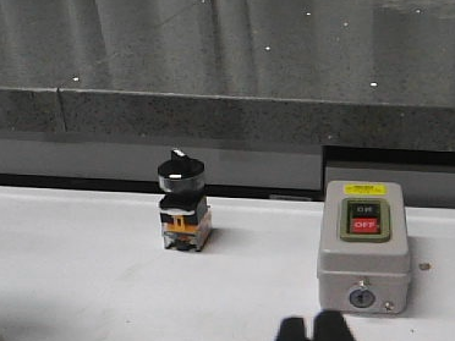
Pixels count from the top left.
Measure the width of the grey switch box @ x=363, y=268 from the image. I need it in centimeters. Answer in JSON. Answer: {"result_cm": 5.6}
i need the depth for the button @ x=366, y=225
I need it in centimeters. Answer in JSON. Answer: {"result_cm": 39.9}
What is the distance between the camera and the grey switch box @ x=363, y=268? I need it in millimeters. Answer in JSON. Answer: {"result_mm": 381}
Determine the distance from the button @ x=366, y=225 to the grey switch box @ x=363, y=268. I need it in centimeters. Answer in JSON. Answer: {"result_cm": 3.2}
